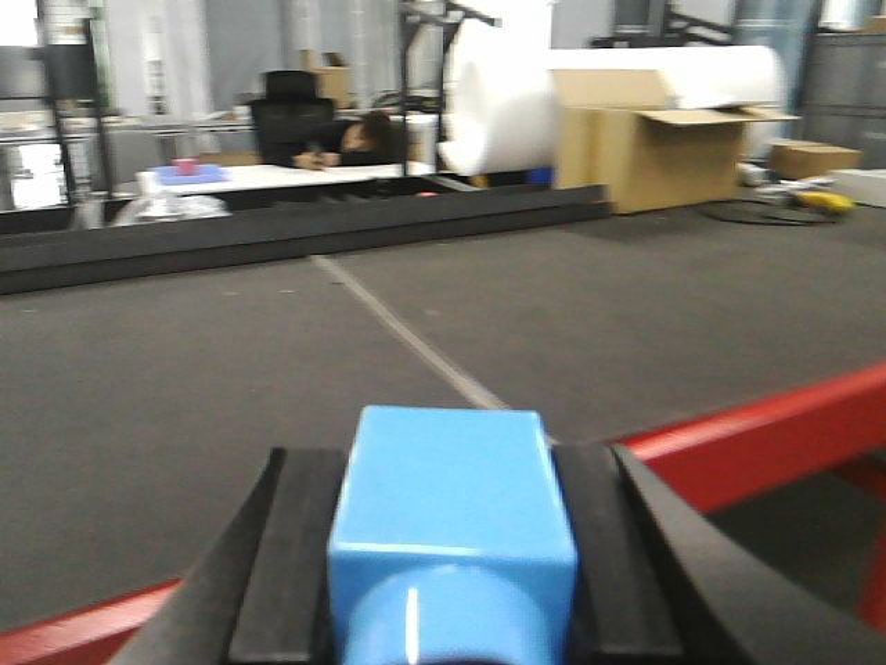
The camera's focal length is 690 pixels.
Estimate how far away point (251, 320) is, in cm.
105.0
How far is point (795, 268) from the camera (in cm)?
121.4
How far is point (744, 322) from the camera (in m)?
1.020
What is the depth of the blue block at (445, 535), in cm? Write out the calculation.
True size ≈ 3.0 cm
Endpoints: (330, 535), (573, 535)
Size in pixels = 573 − 330 = 243 px
Distance from the camera = focal length × true size ÷ size in pixels = 690 × 3.0 ÷ 243 = 8.5 cm
